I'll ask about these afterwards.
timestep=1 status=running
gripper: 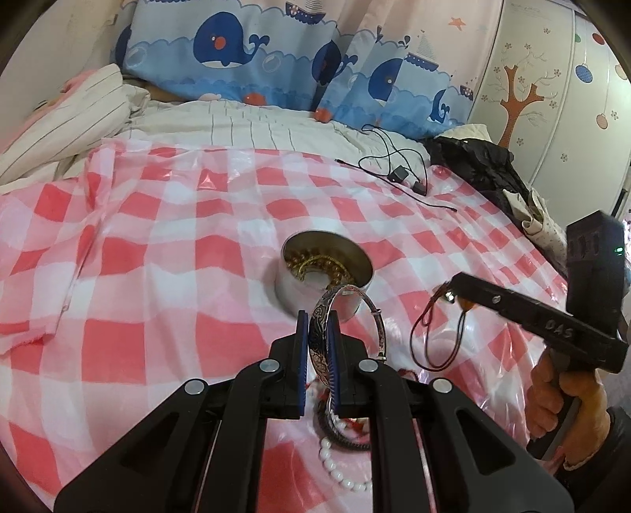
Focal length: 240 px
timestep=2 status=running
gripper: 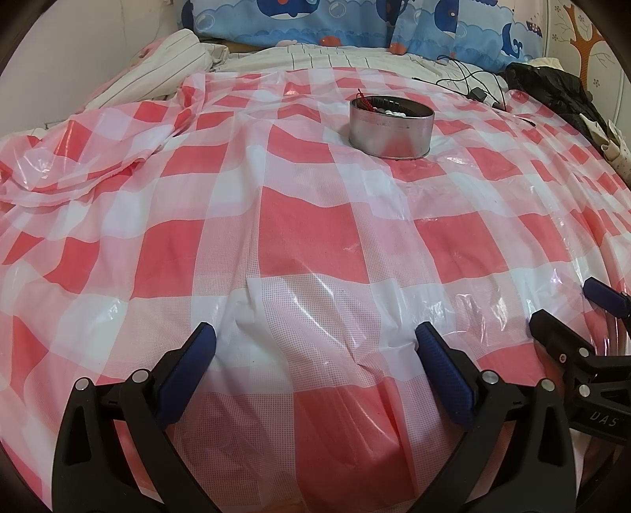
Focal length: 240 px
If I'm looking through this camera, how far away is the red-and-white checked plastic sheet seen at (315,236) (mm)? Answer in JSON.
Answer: {"value_mm": 131}
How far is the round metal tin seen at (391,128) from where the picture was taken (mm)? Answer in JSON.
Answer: {"value_mm": 210}
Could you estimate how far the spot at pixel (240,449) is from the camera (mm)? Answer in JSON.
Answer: {"value_mm": 70}
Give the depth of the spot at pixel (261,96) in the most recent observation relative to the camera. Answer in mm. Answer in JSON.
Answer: {"value_mm": 366}
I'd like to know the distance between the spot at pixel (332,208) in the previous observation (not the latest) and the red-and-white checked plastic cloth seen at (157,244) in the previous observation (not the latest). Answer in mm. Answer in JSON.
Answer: {"value_mm": 272}
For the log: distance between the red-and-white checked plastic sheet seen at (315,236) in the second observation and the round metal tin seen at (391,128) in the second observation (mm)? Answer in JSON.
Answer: {"value_mm": 160}
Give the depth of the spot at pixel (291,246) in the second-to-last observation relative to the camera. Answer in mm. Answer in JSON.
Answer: {"value_mm": 268}
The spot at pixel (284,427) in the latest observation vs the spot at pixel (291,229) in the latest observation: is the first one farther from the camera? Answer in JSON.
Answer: {"value": false}
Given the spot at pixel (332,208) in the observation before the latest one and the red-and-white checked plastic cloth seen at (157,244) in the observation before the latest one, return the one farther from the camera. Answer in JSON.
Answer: {"value": "spot at pixel (332,208) in the observation before the latest one"}
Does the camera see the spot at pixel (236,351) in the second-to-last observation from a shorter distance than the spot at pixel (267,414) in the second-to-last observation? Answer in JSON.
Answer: {"value": false}
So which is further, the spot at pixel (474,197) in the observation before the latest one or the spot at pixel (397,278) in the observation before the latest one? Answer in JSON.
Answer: {"value": "spot at pixel (474,197) in the observation before the latest one"}
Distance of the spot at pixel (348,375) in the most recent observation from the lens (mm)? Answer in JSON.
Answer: {"value_mm": 89}
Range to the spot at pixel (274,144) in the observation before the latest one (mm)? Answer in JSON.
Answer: {"value_mm": 589}
